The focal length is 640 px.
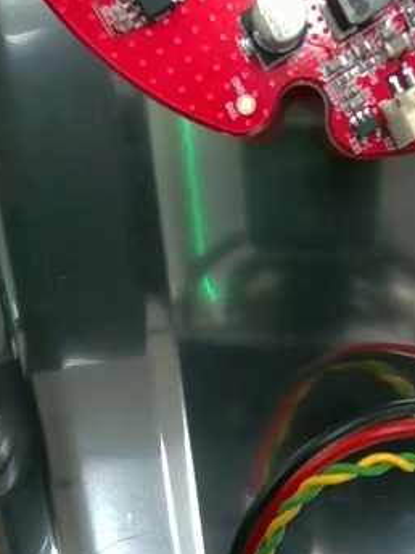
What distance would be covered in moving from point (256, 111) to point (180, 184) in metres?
0.023

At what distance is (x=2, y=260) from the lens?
0.107 meters

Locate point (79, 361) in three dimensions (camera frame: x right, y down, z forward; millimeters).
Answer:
(-22, 14, 108)

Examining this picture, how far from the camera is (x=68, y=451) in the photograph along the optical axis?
111 mm

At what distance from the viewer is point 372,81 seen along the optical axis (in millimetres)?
79

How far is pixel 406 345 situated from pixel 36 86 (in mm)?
69

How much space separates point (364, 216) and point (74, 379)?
0.055 m

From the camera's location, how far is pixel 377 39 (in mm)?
79

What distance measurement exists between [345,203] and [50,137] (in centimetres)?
4.6

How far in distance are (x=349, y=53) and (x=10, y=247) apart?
6.0 cm

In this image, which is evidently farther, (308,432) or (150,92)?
(308,432)

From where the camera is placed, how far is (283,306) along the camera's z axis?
0.100 metres

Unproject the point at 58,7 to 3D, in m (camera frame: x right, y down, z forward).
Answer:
(-0.017, -0.032, 0.080)

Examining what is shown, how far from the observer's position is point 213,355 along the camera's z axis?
0.104m

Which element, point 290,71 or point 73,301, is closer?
point 290,71

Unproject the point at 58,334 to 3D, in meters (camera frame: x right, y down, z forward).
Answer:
(-0.025, 0.010, 0.107)

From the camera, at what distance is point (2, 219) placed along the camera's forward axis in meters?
0.105

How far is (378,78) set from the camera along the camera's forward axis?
0.079 metres

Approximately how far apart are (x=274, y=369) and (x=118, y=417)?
0.093 ft

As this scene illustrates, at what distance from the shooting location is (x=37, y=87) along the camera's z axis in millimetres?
101

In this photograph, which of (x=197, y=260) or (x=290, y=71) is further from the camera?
(x=197, y=260)
